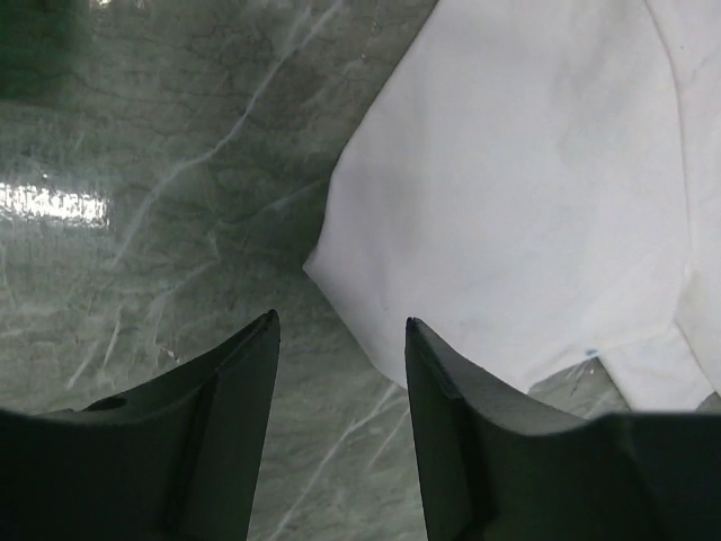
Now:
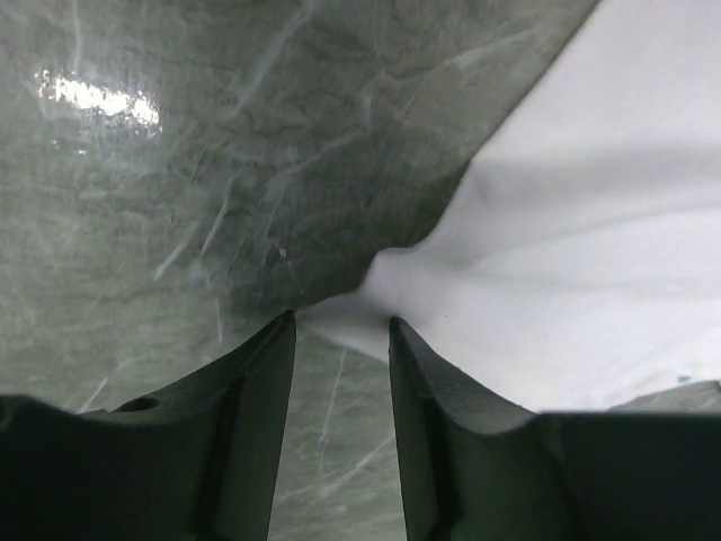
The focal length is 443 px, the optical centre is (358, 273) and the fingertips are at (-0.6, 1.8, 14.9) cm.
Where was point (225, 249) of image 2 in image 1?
[124, 357]
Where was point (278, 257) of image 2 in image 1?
[168, 357]
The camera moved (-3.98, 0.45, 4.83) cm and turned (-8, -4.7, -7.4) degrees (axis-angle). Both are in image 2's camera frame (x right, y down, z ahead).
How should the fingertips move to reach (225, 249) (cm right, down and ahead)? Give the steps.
In image 1: (124, 357)
Lens distortion: small
Without the rotation = (124, 357) rotated by (8, 4.7, 7.4) degrees = (167, 265)
Shift in x = 167 - 225 = -58 px
Pixels from centre = 167 - 358 = -191 px
Depth = (focal length * move right - pixels from centre * move ahead) / shift = (443 * (-3.98) - (-191) * 4.83) / (-58) = (-1763.14 - (-922.53)) / (-58) = -840.61 / (-58) = 14.5 cm
Right of the camera = (x - centre x) * depth / focal length = (225 - 358) * 14.5 / 443 = -4.4 cm
Down from the camera = (y - centre y) * depth / focal length = (249 - 273) * 14.5 / 443 = -0.8 cm
From the fingertips = (right, down, depth) - fingertips = (-4.4, -0.8, 14.5) - (-0.6, 1.8, 14.9) = (-3.8, -2.6, -0.4) cm
Would closing now pinch that exact spot? no
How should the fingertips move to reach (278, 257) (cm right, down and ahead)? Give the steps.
In image 1: (168, 357)
Lens distortion: small
Without the rotation = (168, 357) rotated by (8, 4.7, 7.4) degrees = (207, 271)
Shift in x = 207 - 278 = -71 px
Pixels from centre = 207 - 358 = -151 px
Depth = (focal length * move right - pixels from centre * move ahead) / shift = (443 * (-3.98) - (-151) * 4.83) / (-71) = (-1763.14 - (-729.33)) / (-71) = -1033.81 / (-71) = 14.6 cm
Right of the camera = (x - centre x) * depth / focal length = (278 - 358) * 14.6 / 443 = -2.6 cm
Down from the camera = (y - centre y) * depth / focal length = (257 - 273) * 14.6 / 443 = -0.5 cm
From the fingertips = (right, down, depth) - fingertips = (-2.6, -0.5, 14.6) - (-0.6, 1.8, 14.9) = (-2.0, -2.3, -0.3) cm
Would closing now pinch that exact spot? maybe
